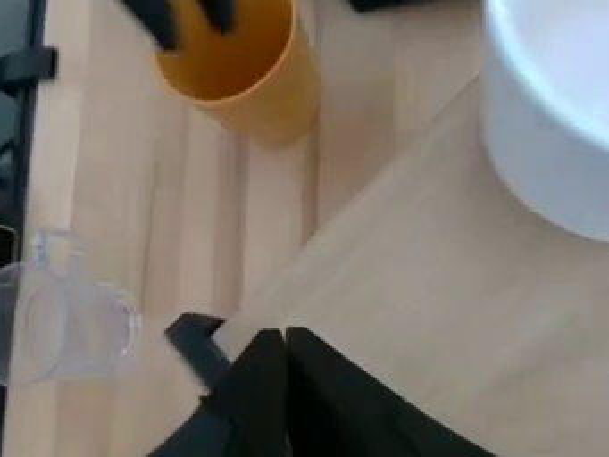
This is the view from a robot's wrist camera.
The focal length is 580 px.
**Question:** Work out how far point column 592, row 132 is from the camera's viewpoint. (in inches) Reply in plain English.
**Answer:** In camera coordinates, point column 592, row 132 has a depth of 4.5 inches.

**Question:** Work out how far point column 515, row 209 is from the camera's viewpoint. (in inches) Reply in plain English.
**Answer:** In camera coordinates, point column 515, row 209 has a depth of 7.7 inches.

**Question:** Work out how far point column 443, row 306 is from the camera's viewpoint. (in inches) Reply in plain English.
**Answer:** In camera coordinates, point column 443, row 306 has a depth of 7.6 inches.

**Question:** Work out how far point column 141, row 259 is from the camera's viewpoint. (in inches) Reply in plain English.
**Answer:** In camera coordinates, point column 141, row 259 has a depth of 15.4 inches.

